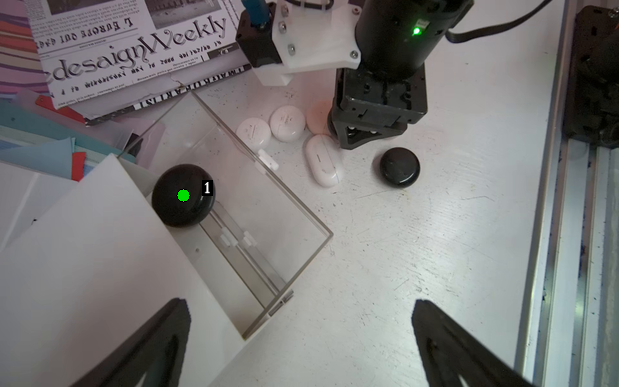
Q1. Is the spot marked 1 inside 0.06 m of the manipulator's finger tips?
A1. No.

